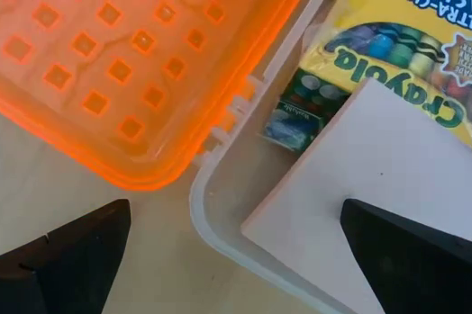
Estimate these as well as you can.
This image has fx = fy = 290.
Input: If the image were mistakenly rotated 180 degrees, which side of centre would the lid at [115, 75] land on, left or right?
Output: right
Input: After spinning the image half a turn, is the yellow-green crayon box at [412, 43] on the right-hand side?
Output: no
